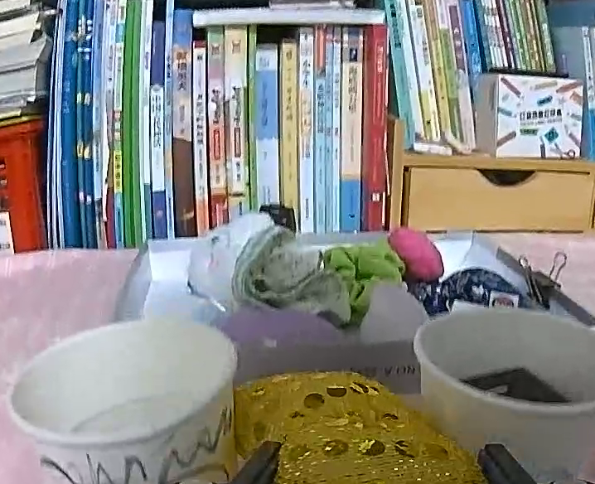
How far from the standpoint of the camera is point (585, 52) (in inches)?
26.06

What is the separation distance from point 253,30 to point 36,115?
238 mm

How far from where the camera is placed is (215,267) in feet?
1.54

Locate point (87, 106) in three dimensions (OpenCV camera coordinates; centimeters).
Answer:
(-21.1, -13.7, 58.4)

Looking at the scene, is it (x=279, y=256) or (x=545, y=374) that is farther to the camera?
(x=279, y=256)

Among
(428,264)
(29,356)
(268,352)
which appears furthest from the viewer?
(428,264)

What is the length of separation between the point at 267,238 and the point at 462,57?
1.403 feet

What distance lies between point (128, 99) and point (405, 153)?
0.30 meters

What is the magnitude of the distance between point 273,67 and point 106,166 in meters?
0.21

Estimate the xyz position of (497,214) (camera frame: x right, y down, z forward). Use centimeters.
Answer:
(22.1, -3.3, 66.6)

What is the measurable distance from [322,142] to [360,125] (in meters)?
0.04

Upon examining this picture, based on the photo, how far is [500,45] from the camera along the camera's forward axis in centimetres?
70.0

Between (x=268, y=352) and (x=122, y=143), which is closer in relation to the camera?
(x=268, y=352)

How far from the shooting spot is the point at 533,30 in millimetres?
698

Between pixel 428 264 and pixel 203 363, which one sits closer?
pixel 203 363

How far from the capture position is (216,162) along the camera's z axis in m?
0.66

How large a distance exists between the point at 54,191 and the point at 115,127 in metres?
0.09

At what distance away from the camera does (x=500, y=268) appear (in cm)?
49.4

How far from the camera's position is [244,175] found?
670mm

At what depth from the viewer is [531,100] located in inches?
25.95

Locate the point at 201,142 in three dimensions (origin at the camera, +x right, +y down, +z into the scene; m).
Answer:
(-0.102, -0.105, 0.646)

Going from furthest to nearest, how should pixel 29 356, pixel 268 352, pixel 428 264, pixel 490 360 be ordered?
1. pixel 428 264
2. pixel 29 356
3. pixel 268 352
4. pixel 490 360

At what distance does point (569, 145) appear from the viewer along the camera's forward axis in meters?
0.68
